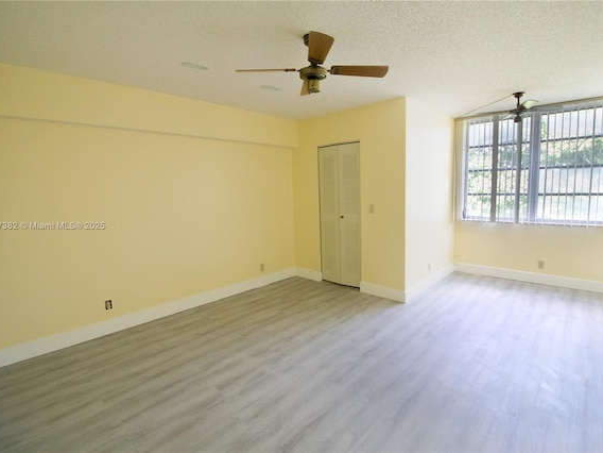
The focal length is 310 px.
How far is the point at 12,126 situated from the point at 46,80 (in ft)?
1.74

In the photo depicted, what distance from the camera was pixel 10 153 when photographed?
2.99m

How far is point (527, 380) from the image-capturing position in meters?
2.50

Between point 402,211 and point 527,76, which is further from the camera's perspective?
point 402,211

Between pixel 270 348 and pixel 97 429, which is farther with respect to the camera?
pixel 270 348

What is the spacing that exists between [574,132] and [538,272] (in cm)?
209

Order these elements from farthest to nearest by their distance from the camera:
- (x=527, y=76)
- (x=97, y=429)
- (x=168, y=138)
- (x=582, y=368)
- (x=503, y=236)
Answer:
(x=503, y=236) > (x=168, y=138) > (x=527, y=76) > (x=582, y=368) > (x=97, y=429)

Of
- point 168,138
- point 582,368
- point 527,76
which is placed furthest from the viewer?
point 168,138

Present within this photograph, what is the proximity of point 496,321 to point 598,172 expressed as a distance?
2.64 metres

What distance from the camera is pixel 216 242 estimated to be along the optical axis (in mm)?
4578

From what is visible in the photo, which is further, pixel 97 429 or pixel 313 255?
pixel 313 255

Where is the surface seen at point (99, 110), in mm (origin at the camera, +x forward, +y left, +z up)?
(3337, 2119, 1218)

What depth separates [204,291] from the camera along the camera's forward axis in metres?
4.45

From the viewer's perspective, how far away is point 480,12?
2066mm

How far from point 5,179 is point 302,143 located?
3759 mm

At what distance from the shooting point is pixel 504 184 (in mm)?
4928

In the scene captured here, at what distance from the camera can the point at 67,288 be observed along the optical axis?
11.0 feet

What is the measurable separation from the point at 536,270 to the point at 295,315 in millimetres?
3860

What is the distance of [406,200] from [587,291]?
2.97m

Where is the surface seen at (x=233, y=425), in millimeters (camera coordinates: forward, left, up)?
(2152, 467, -1361)

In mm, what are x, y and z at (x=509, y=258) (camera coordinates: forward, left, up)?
(5030, -3385, -529)

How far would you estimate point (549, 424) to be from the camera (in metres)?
2.03

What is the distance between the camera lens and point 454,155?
5318 mm
